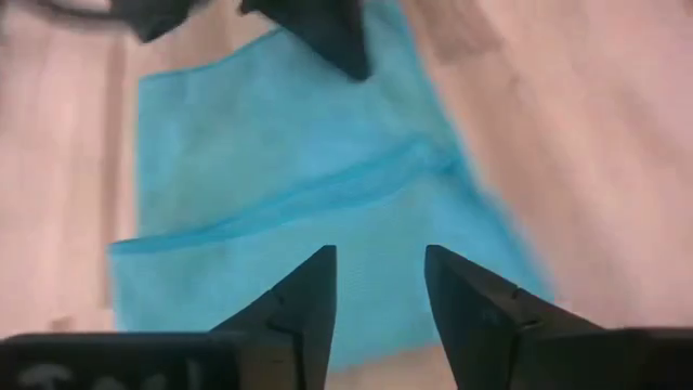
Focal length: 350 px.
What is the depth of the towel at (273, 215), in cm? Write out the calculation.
Actual span ≈ 22.0 cm
Endpoints: (112, 275), (462, 147)
Span in the image = sqrt((462 - 112)^2 + (275 - 147)^2) = 373 px
Distance from the camera = focal length * actual span / span in the image = 350 * 22.0 / 373 = 20.6 cm
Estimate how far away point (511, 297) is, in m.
0.070
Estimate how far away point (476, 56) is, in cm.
20.9
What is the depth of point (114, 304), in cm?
20.5
